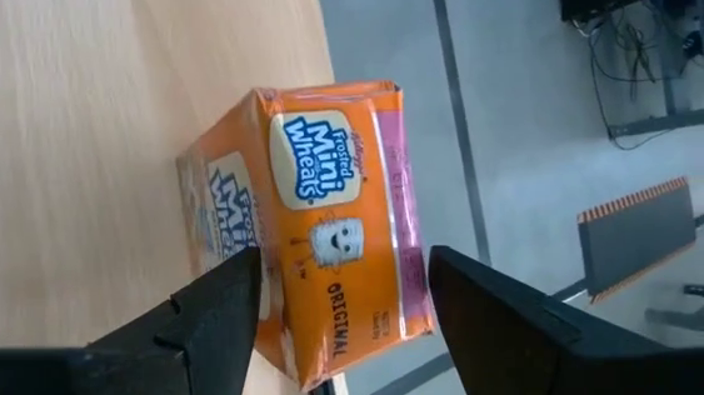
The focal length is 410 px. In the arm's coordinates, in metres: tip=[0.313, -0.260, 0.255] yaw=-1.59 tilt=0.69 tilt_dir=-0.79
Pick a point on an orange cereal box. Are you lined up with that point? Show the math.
Orange cereal box: pixel (328, 218)
Going straight down, the gripper lands at: (350, 261)
Error right in the picture ≈ -0.014 m
Error up in the picture ≈ 0.011 m
Picture right, in the arm's axes = (cos(yaw), sin(yaw)) = (cos(-1.59), sin(-1.59)) = (-0.019, -1.000)
Picture up, in the arm's axes = (-sin(yaw), cos(yaw)) = (1.000, -0.019)
Move = error right × picture right + error up × picture up = -0.014 × (-0.019, -1.000) + 0.011 × (1.000, -0.019) = (0.011, 0.014) m
Goal = tip + move = (0.313, -0.260) + (0.011, 0.014) = (0.324, -0.246) m
Distance to move = √(0.011² + 0.014²) = 0.018 m
Lined up (within 0.02 m)? 0.018 < 0.02, so yes
